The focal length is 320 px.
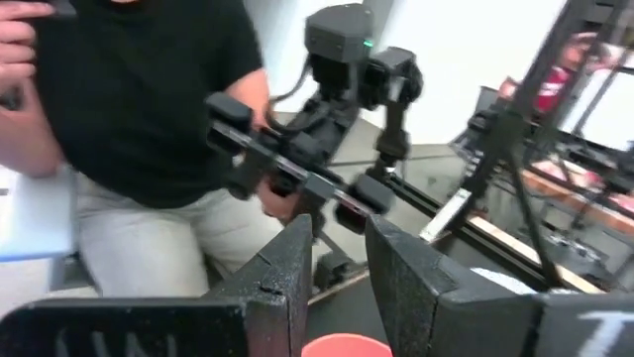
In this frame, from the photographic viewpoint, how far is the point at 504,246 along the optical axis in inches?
29.76

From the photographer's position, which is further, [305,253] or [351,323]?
[351,323]

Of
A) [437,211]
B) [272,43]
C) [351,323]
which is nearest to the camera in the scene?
[351,323]

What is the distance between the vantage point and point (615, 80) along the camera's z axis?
8.190 ft

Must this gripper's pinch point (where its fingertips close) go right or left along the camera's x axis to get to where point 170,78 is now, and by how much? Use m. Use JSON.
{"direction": "left", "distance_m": 0.263}

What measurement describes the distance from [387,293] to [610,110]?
343.0 centimetres

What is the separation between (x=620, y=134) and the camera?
2.54 metres

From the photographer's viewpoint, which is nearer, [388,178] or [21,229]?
[21,229]

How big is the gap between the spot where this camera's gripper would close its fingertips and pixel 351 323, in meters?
0.38

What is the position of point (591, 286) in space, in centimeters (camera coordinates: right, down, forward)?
(62.3, 24.1, 71.9)

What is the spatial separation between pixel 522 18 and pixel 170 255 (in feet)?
14.34

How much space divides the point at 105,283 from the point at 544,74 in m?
0.99

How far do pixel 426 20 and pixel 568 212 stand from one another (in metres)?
3.65

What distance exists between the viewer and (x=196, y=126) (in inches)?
24.96

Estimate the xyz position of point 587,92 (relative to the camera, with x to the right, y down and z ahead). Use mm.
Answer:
(2181, -685, 2552)

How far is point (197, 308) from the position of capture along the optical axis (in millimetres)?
35

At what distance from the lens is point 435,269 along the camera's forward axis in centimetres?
6.8

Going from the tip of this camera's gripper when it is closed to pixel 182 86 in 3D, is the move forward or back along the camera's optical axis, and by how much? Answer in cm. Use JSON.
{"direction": "forward", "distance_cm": 47.1}

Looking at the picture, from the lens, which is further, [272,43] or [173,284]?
[272,43]

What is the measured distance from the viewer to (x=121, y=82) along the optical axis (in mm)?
539

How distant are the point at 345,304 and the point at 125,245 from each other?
50.7 cm

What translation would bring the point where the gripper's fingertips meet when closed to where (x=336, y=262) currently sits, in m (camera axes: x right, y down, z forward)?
(0.020, 0.102, 0.356)

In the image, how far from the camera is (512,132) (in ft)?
2.23

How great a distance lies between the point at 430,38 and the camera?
4.38 m

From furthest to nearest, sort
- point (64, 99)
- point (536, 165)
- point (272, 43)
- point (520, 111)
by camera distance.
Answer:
point (272, 43), point (536, 165), point (520, 111), point (64, 99)

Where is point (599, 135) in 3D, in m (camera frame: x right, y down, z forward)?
(2.323, -0.353, 2.605)

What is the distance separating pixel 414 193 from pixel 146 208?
689 millimetres
